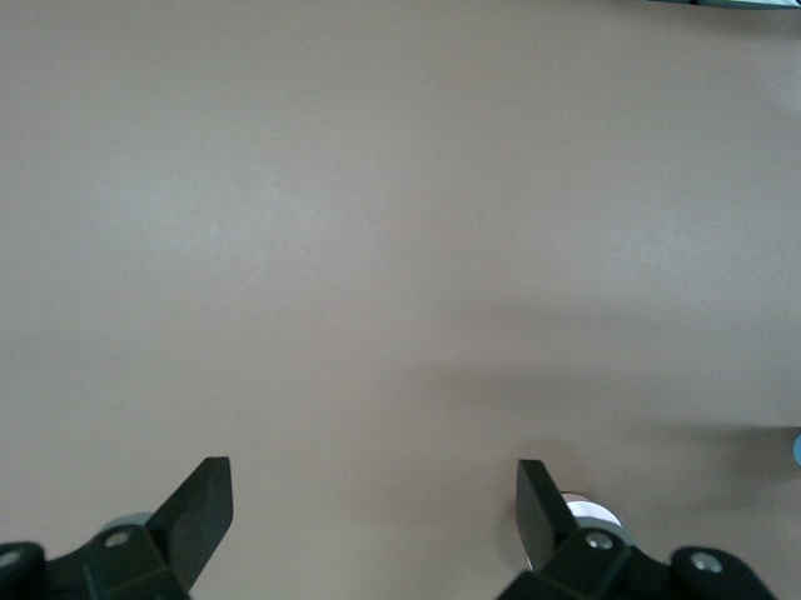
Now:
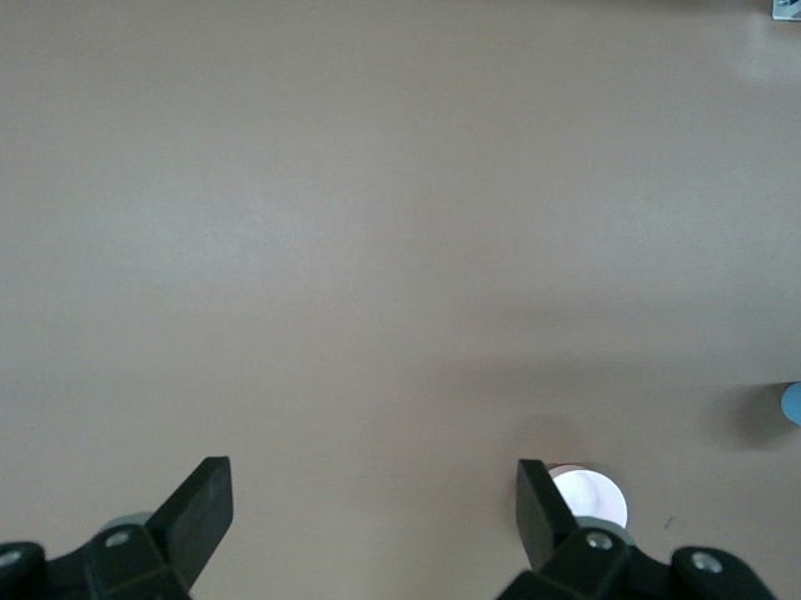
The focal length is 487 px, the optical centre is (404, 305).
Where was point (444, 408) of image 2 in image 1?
[445, 423]
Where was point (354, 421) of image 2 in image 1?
[350, 429]
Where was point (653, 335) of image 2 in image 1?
[667, 366]
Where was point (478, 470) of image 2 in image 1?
[474, 490]
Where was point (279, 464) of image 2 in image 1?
[268, 466]
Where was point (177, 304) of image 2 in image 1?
[175, 291]
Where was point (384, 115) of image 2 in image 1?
[410, 113]
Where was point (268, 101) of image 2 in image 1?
[290, 87]
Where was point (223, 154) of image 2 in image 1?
[237, 138]
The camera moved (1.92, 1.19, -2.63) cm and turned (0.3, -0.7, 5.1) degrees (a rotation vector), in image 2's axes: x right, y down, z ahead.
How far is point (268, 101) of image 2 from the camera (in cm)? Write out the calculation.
Match in image 1: (290, 87)
Lens distortion: small
Corrected for the turn = (290, 87) rotated by (-0.3, 0.7, -5.1) degrees = (278, 101)
Shift in x = 278 − 268 = 10 px
Pixels from centre = 278 − 404 = -126 px
Depth = (focal length × move right − pixels from centre × move ahead) / shift = (487 × 1.92 − (-126) × (-2.63)) / 10 = (935.04 − 331.38) / 10 = 603.66 / 10 = 60.4 cm
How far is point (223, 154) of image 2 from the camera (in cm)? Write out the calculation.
Match in image 1: (237, 138)
Lens distortion: small
Corrected for the turn = (237, 138) rotated by (-0.3, 0.7, -5.1) degrees = (230, 157)
Shift in x = 230 − 223 = 7 px, too small to triangulate
Depth by eye ≈ 60.2 cm
